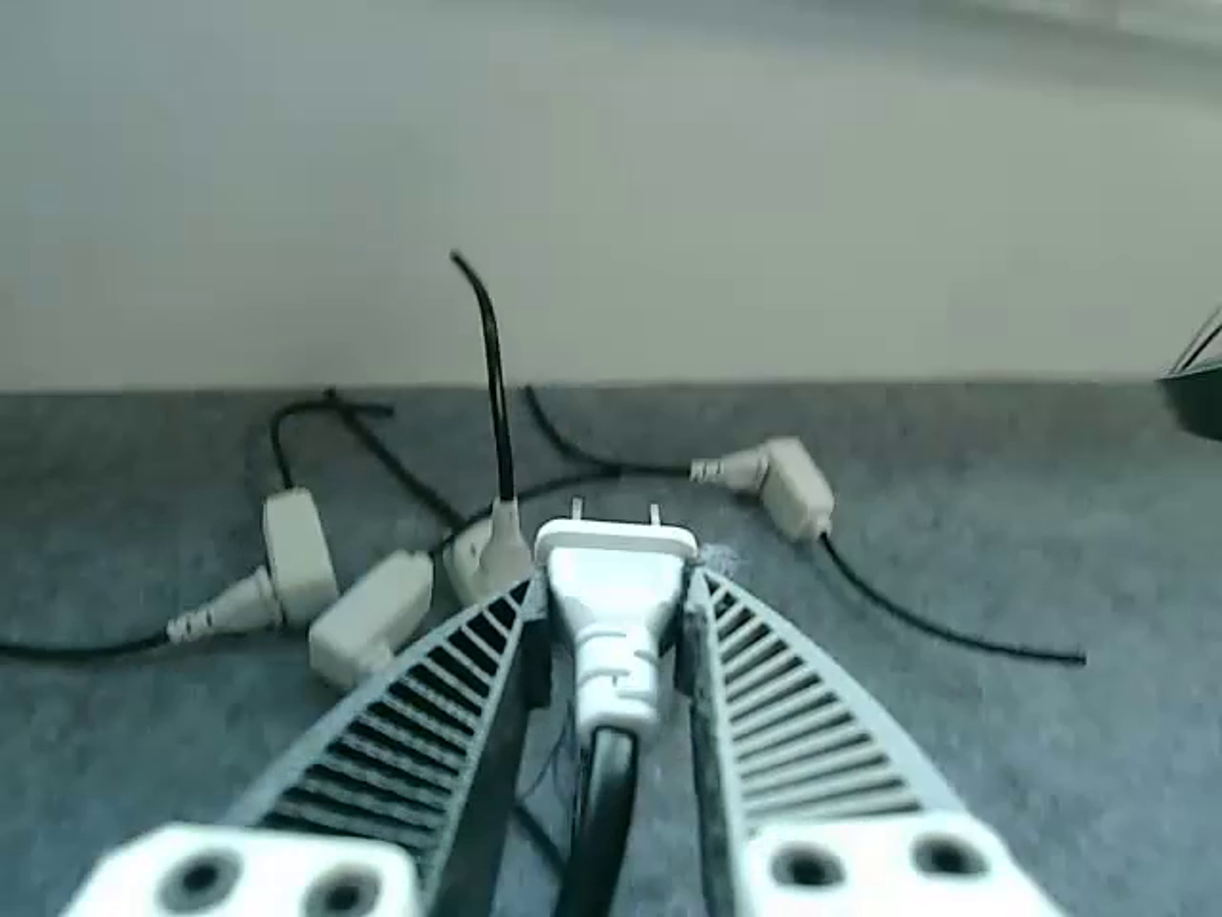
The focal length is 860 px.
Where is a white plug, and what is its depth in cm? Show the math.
Position in the image: (358, 635)
Edges: (319, 673), (432, 567)
Apparent size = sqrt((432 - 319)^2 + (673 - 567)^2) = 155 px
True size ≈ 5.4 cm
Depth = focal length * true size / apparent size = 860 * 5.4 / 155 = 30.0 cm
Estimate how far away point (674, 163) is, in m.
0.453
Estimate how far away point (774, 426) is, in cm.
50.6
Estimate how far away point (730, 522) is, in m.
0.429
